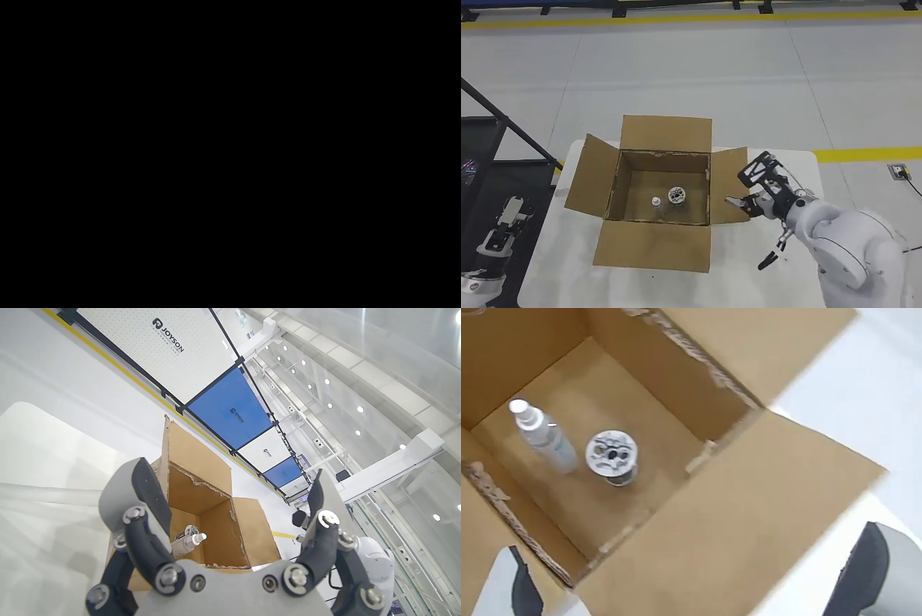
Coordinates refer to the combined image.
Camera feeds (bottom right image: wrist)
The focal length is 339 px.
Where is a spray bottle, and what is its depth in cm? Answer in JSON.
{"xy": [545, 437], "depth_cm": 34.8}
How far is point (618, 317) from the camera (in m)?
0.373
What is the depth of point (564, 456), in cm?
39.9
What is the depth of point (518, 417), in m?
0.322
